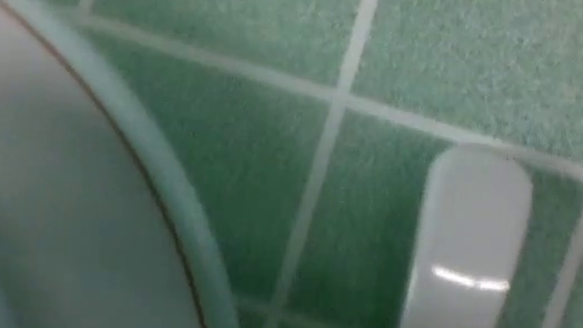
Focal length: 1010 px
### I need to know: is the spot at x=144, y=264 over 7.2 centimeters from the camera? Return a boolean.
True

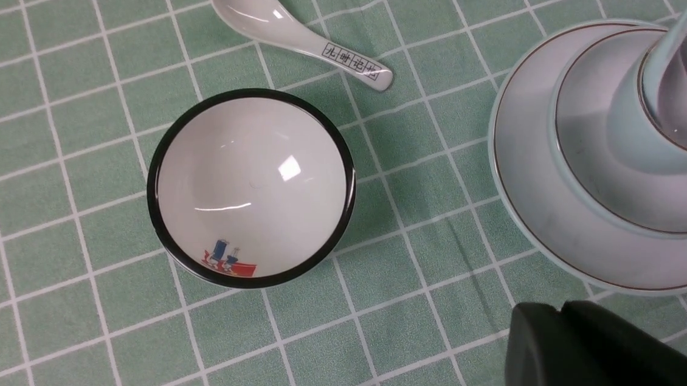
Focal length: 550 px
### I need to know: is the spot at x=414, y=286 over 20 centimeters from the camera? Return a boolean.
True

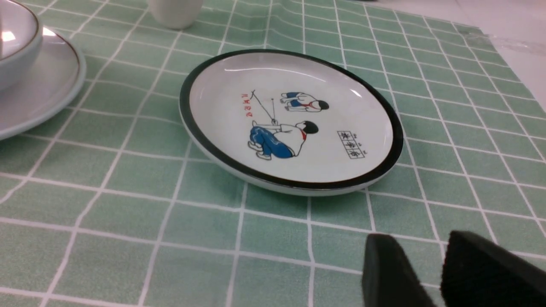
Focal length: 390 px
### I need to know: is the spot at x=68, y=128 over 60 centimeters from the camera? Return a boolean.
False

